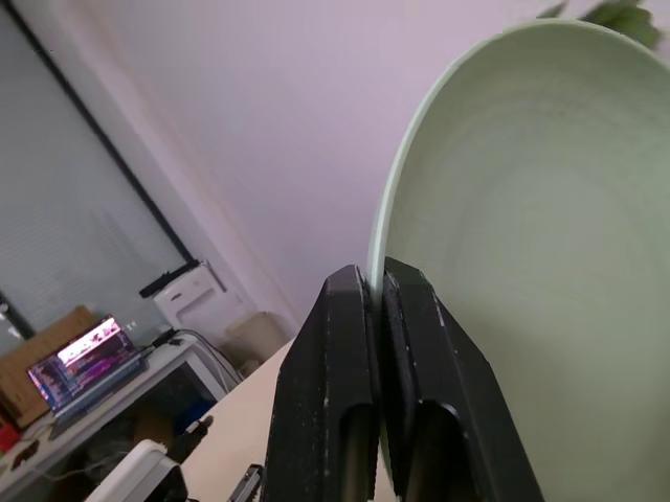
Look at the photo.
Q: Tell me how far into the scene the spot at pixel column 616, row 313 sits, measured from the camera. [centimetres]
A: ~14.0 cm
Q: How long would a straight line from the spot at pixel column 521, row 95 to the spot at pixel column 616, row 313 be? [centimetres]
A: ~8.1 cm
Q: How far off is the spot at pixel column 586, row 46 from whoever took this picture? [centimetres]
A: ~13.6 cm
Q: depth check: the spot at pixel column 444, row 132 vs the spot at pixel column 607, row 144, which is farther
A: the spot at pixel column 607, row 144
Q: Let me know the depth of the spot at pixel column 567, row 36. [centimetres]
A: ~12.9 cm
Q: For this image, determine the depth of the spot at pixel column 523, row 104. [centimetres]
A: ~13.3 cm
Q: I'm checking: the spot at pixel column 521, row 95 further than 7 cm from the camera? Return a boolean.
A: true
